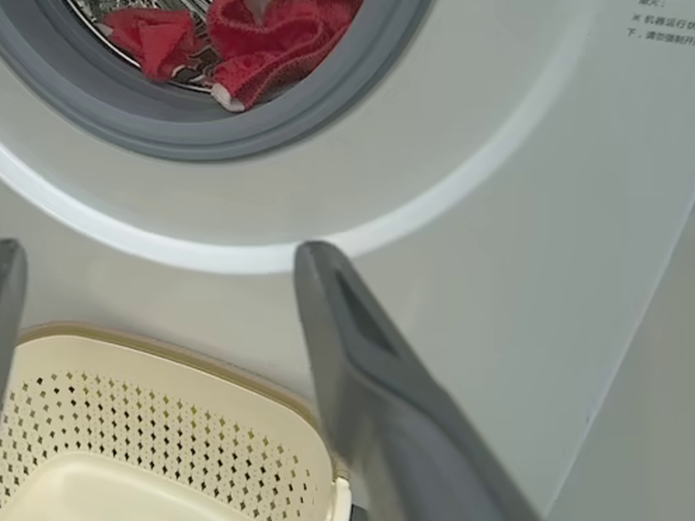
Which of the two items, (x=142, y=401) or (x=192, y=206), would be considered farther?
(x=142, y=401)

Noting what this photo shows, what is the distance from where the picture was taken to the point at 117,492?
1.768ft

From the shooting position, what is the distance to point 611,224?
35.9 centimetres

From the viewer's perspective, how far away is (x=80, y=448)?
1.790 feet

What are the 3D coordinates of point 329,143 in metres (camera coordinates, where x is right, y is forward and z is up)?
(-0.009, 0.389, 0.064)

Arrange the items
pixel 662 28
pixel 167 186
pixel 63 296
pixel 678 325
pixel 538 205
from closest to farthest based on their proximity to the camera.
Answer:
pixel 662 28 → pixel 538 205 → pixel 167 186 → pixel 63 296 → pixel 678 325

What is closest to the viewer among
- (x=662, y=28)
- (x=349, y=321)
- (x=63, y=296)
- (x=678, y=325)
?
(x=349, y=321)

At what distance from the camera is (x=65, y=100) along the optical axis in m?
0.416

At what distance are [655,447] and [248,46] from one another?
481 mm

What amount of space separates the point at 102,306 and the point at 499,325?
0.888ft

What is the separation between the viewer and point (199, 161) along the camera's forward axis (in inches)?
16.62

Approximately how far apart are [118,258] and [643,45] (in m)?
0.322

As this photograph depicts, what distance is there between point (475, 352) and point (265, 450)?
165 mm

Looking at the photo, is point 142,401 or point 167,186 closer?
point 167,186

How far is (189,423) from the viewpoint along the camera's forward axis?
1.691 ft

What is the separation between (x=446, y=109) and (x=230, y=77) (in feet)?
0.460

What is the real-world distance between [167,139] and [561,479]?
0.308m

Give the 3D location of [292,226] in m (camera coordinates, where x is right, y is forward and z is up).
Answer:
(-0.033, 0.428, 0.020)

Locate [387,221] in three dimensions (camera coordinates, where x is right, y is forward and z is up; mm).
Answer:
(20, 402, 21)

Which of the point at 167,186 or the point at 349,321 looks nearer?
the point at 349,321

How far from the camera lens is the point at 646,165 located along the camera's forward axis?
339 mm

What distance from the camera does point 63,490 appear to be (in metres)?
0.531

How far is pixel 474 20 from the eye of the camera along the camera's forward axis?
33.2 centimetres
